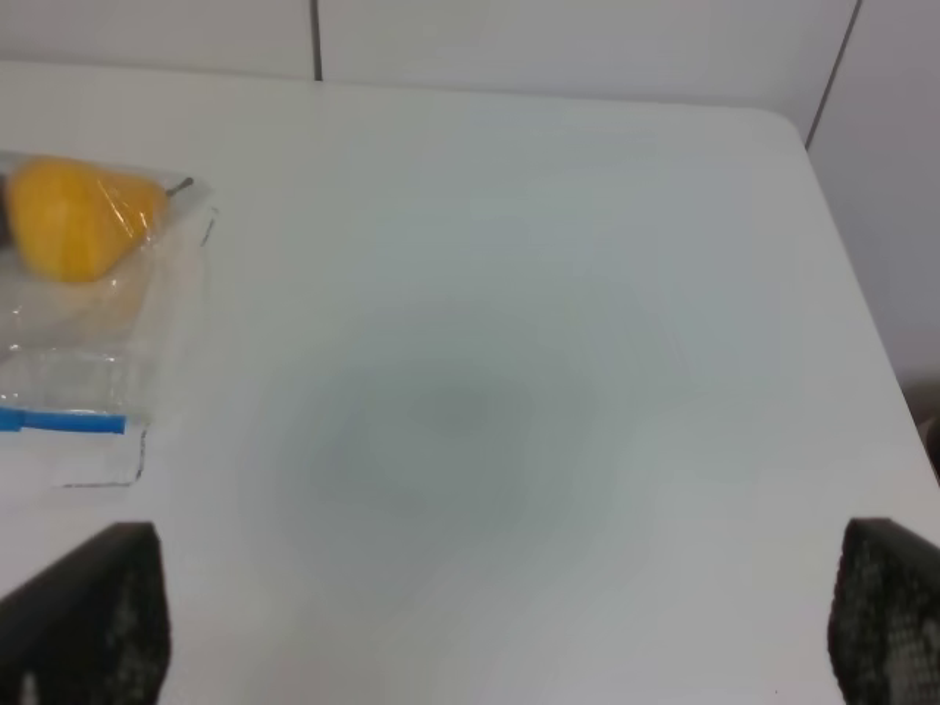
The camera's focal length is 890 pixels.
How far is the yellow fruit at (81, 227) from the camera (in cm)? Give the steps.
Actual size ≈ 7.2 cm
Edge pixels: (69, 283), (96, 165)
Size in pixels = √((96 - 69)² + (283 - 165)²) = 121 px
Depth = focal length × actual size / size in pixels = 890 × 7.2 / 121 = 53.0 cm
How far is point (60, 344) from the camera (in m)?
0.498
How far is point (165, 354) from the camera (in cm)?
50.0
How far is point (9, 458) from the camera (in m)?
0.448
